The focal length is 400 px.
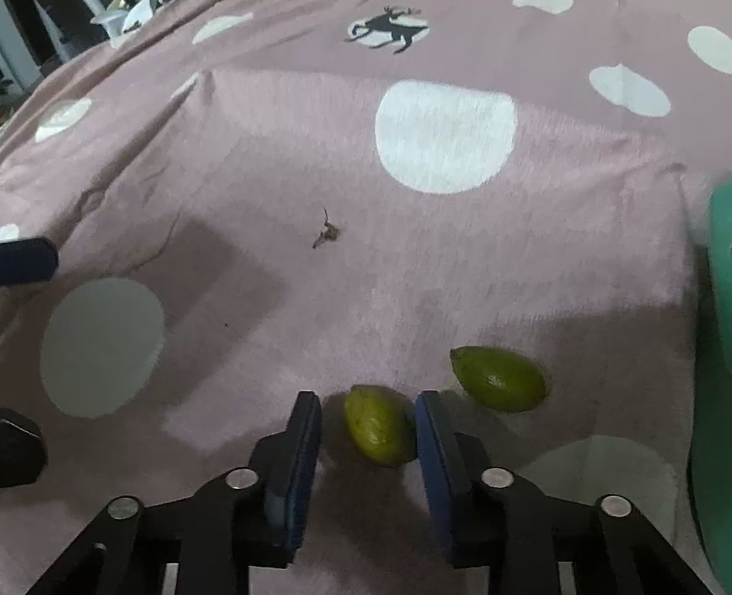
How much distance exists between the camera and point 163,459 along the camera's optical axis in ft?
0.411

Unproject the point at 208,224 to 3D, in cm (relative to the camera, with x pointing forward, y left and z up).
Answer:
(18.5, 7.7, 3.6)

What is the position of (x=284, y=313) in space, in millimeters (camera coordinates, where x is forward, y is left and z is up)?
(154, 32, -6)

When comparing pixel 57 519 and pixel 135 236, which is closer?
pixel 57 519

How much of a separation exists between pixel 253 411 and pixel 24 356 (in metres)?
0.127

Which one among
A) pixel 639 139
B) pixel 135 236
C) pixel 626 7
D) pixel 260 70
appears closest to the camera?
pixel 639 139

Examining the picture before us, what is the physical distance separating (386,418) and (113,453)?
0.355ft

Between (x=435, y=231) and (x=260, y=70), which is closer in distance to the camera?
(x=435, y=231)

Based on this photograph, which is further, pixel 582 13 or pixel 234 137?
pixel 582 13

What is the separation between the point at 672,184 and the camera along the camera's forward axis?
0.431ft

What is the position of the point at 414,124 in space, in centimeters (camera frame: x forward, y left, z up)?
(18.1, -2.3, 8.4)

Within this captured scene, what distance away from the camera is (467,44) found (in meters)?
0.260

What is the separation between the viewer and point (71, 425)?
0.430ft

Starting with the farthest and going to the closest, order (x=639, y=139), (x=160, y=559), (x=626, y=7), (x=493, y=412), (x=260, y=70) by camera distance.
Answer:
(x=626, y=7), (x=260, y=70), (x=639, y=139), (x=493, y=412), (x=160, y=559)

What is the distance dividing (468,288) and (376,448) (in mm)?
69

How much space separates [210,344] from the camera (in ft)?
0.493

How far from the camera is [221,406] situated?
0.136 meters

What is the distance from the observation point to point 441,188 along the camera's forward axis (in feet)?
0.586

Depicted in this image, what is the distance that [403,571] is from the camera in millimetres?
100

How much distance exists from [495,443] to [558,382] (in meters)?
0.028

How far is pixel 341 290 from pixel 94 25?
1.423m

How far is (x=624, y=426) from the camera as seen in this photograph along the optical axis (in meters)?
0.096

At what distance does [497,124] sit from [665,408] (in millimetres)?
140
